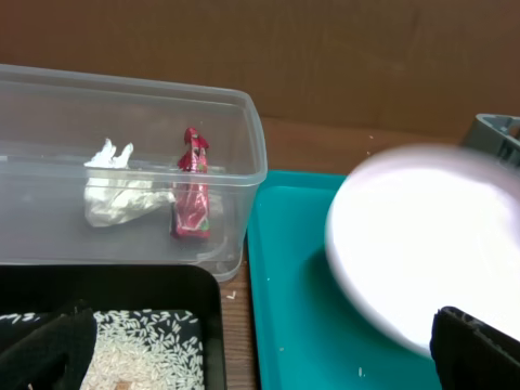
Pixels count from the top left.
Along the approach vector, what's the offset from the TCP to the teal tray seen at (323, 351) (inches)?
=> About 4.5 inches.
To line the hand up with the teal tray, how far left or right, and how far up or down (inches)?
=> Right 1.7 inches, down 5.9 inches.
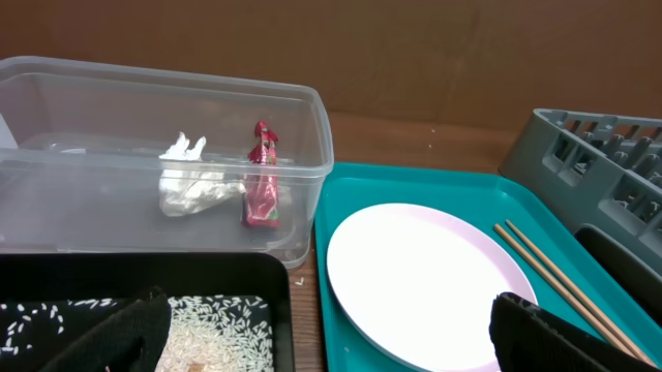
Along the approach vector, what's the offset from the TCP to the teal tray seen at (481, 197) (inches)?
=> About 12.8 inches.
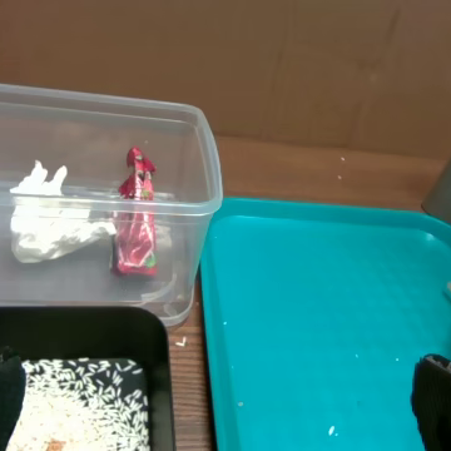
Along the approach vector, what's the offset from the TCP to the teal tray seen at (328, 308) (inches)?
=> About 8.2 inches.
